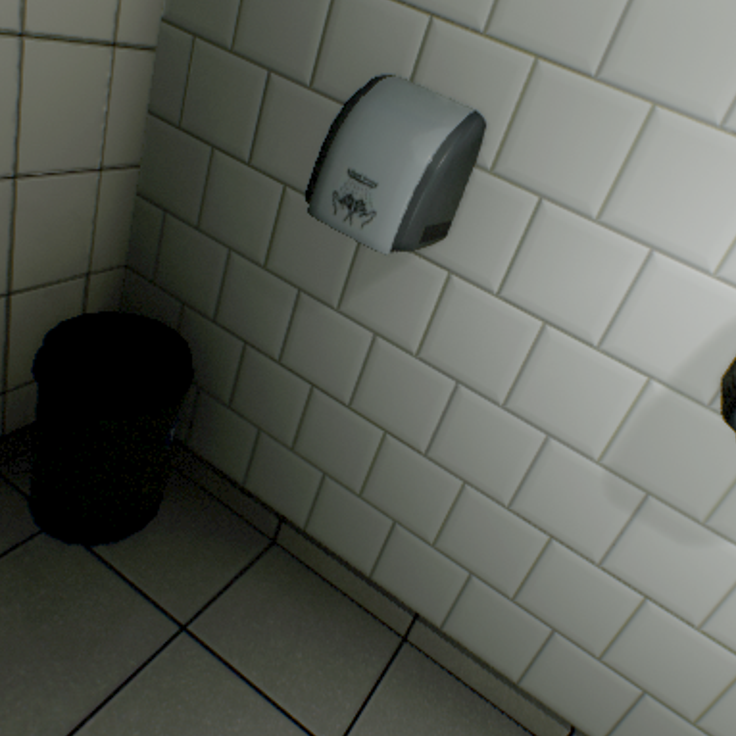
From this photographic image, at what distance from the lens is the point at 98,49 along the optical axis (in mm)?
1500

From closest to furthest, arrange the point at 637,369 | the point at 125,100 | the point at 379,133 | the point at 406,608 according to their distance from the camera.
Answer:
the point at 379,133 < the point at 637,369 < the point at 125,100 < the point at 406,608

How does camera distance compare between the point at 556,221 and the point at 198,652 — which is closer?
the point at 556,221

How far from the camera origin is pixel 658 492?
137 centimetres

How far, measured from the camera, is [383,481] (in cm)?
177

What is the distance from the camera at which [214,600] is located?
1.85 meters

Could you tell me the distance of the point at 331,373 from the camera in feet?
5.65

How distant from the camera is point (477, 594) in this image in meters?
1.74

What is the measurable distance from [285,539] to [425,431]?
680 millimetres

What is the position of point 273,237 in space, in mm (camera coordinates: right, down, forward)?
(-250, -359, 1656)

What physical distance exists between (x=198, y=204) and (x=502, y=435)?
1053 millimetres

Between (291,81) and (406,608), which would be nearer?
(291,81)

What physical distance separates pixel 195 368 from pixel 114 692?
869mm

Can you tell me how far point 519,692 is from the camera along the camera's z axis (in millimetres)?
1766

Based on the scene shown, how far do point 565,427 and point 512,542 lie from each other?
0.38 metres

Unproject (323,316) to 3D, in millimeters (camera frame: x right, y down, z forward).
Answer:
(-115, -146, 1665)

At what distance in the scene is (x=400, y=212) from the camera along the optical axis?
47.4 inches

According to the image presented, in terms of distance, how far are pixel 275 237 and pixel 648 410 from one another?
1.03 meters

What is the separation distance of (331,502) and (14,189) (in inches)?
46.7

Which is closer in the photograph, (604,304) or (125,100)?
(604,304)

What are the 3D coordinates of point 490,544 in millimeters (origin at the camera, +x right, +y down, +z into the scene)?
(329, 458, 1655)

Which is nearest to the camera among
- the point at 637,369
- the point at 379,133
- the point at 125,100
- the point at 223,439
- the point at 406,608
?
the point at 379,133

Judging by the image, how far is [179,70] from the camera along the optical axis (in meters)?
1.62
